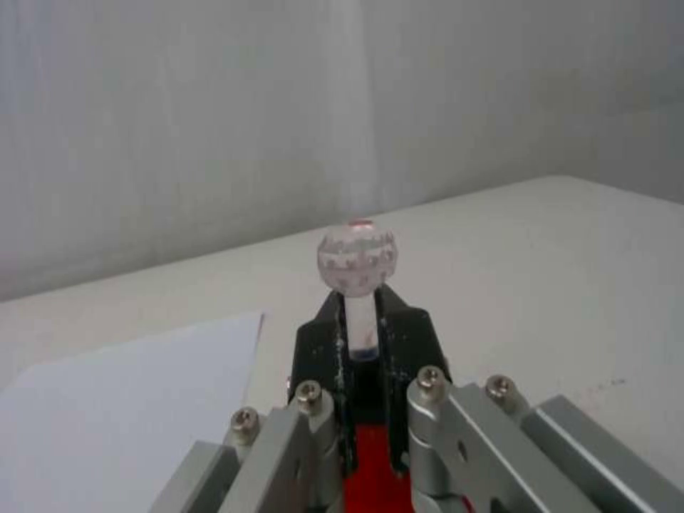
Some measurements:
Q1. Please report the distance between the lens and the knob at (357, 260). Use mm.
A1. 111

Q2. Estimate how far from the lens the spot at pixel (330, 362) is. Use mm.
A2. 96

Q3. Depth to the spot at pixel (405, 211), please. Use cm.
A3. 44.6

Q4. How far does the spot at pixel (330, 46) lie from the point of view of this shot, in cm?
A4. 40.3

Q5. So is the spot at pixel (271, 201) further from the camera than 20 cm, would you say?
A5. yep

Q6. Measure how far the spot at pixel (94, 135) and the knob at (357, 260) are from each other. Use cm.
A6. 43.8

